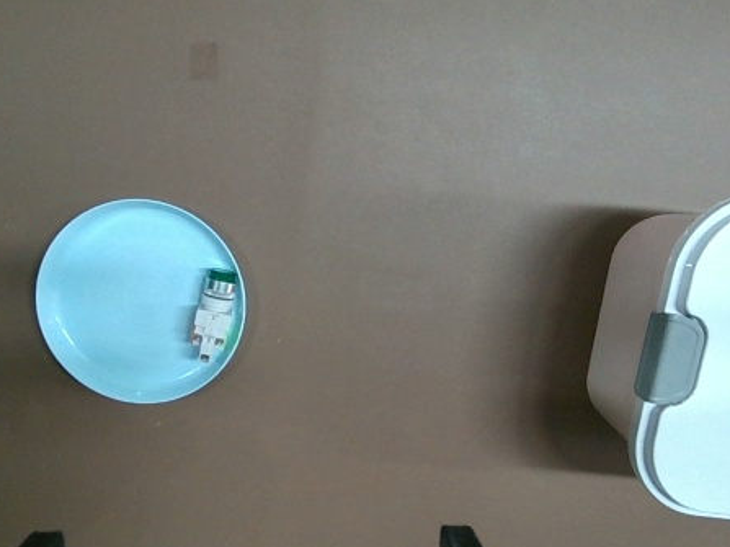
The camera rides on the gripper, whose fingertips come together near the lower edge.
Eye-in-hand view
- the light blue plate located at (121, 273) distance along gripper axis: 41.0 centimeters
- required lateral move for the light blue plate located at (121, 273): left
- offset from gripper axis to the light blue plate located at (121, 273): left 14.7 centimeters, up 5.4 centimeters
